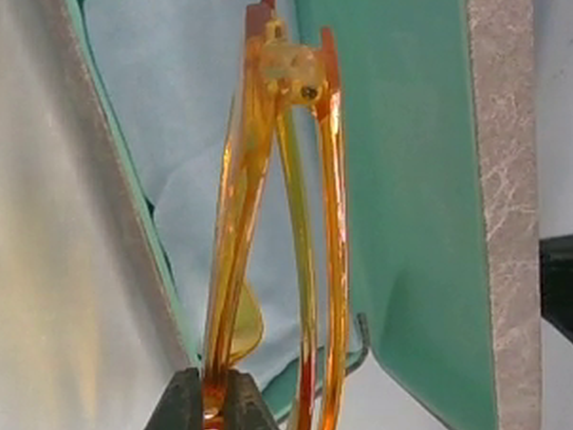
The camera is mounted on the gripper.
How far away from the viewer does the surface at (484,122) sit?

About 16 cm from the camera.

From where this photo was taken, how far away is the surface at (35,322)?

About 20 cm from the camera.

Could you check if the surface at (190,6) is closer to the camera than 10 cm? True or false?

false

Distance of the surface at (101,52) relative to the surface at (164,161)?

I get 3 cm.

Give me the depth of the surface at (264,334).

I'd say 23 cm.

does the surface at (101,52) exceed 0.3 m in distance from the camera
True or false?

false

